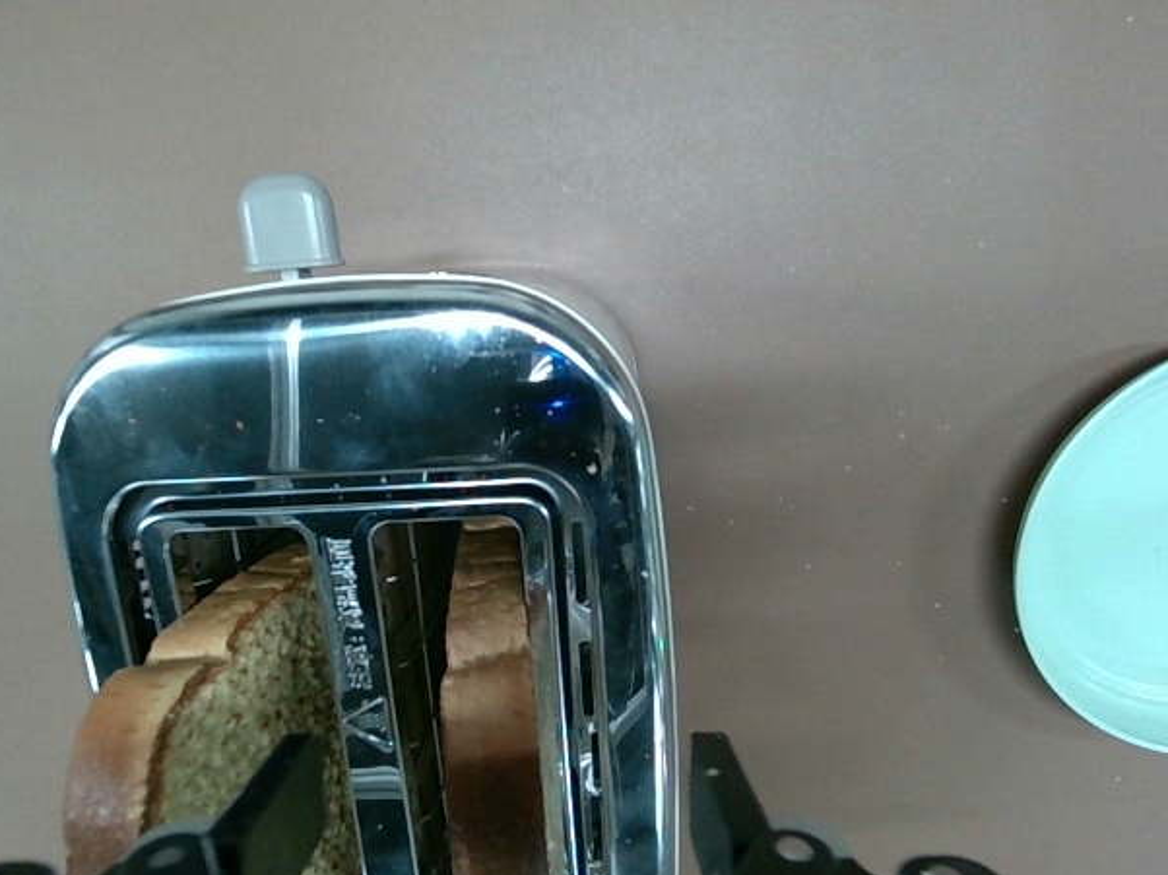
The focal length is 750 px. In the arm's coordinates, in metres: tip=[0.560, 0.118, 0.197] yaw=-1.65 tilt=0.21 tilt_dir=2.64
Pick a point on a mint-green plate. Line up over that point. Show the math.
Mint-green plate: pixel (1093, 544)
Spot straight below the gripper: (506, 758)
Offset right in the image ~ 0.244 m
Offset up in the image ~ -0.026 m, after correcting for the viewing angle (in raw pixels, the point is above the landing spot)
Image right, in the arm's axes = (cos(yaw), sin(yaw)) = (cos(-1.65), sin(-1.65)) = (-0.079, -0.997)
Image up, in the arm's axes = (-sin(yaw), cos(yaw)) = (0.997, -0.079)
Move = offset right * image right + offset up * image up = 0.244 * (-0.079, -0.997) + (-0.026) * (0.997, -0.079) = (-0.045, -0.241) m
Target = tip + move = (0.560, 0.118) + (-0.045, -0.241) = (0.515, -0.123) m
Distance to move = sqrt((-0.045)**2 + (-0.241)**2) = 0.245 m
Lined up before moving (within 0.02 m)? 0.245 >= 0.02, so no
